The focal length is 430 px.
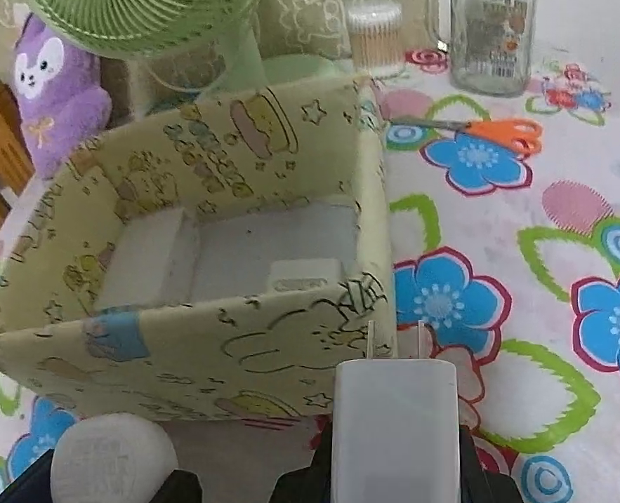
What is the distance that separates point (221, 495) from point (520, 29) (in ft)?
1.328

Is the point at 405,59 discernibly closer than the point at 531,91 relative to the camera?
No

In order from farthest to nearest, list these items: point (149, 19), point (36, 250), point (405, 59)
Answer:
point (405, 59), point (149, 19), point (36, 250)

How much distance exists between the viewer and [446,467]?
7.5 centimetres

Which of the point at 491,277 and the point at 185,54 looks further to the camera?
the point at 185,54

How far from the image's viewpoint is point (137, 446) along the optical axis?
0.405 ft

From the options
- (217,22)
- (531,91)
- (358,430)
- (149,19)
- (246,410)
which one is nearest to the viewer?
(358,430)

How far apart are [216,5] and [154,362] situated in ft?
0.793

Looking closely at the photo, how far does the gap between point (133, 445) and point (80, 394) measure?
87 mm

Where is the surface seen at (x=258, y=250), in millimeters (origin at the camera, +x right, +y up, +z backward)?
(-33, 1, -278)

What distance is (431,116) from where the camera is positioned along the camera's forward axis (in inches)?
14.16

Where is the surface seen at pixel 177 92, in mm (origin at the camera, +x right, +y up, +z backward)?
(-176, 209, -519)

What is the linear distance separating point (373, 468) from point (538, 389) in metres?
0.146

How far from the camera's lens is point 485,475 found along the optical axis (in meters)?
0.080

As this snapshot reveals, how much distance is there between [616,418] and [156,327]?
208 millimetres

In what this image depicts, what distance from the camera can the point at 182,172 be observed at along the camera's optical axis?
273 millimetres

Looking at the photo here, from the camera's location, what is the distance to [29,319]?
0.652ft

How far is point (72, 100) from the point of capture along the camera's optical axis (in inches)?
16.35

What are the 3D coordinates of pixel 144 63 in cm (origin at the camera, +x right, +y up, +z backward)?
(-21.8, 24.4, -48.9)

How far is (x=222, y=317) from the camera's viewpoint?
134 mm

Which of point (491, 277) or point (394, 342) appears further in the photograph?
point (491, 277)

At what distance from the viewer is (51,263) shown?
223 mm

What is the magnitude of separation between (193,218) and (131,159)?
6.0 cm
